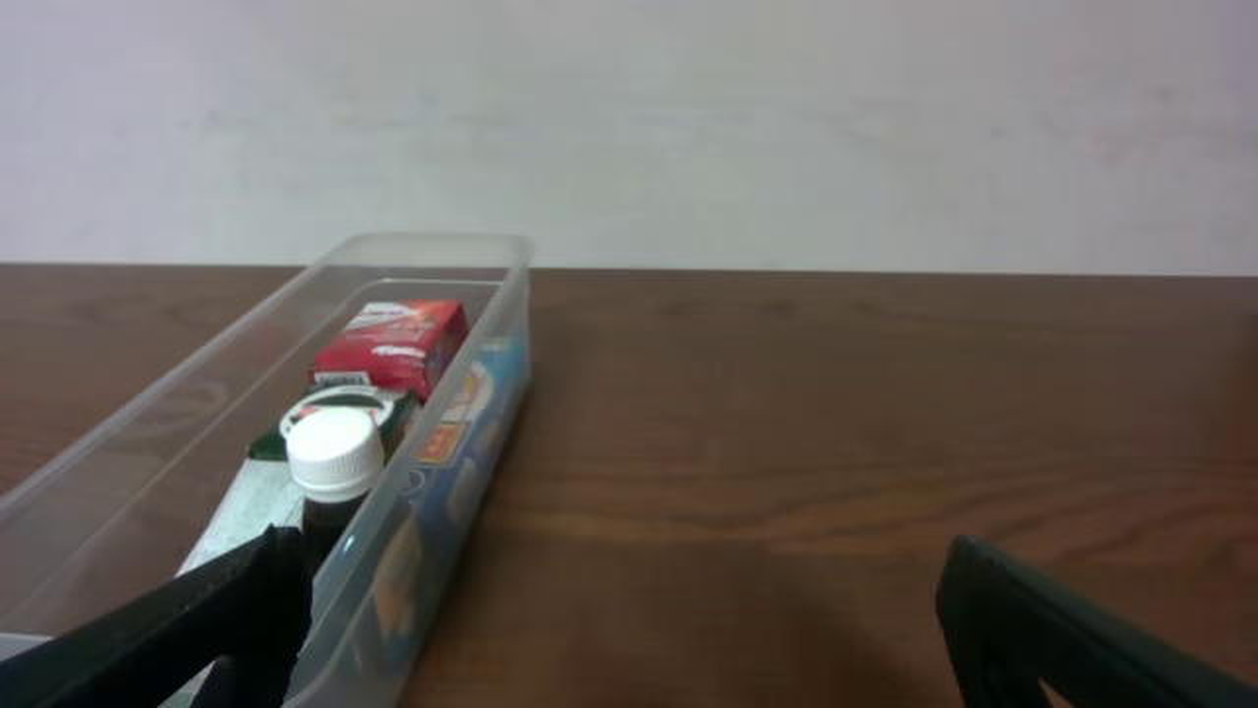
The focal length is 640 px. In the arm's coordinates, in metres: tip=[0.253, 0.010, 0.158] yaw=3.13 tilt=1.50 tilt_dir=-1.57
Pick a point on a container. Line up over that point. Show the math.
Container: pixel (107, 514)
Spot straight below the gripper: below the image
Offset right in the image ≈ -0.212 m
Offset up in the image ≈ 0.121 m
Image right, in the arm's axes = (cos(yaw), sin(yaw)) = (cos(3.13), sin(3.13)) = (-1.000, 0.012)
Image up, in the arm's axes = (-sin(yaw), cos(yaw)) = (-0.012, -1.000)
Move = offset right × image right + offset up × image up = -0.212 × (-1.000, 0.012) + 0.121 × (-0.012, -1.000) = (0.211, -0.124) m
New position = tip + move = (0.253, 0.010) + (0.211, -0.124) = (0.464, -0.114) m
Distance to move = √(0.211² + (-0.124)²) = 0.245 m
Lined up before moving (within 0.02 m)? 0.245 ≥ 0.02, so no
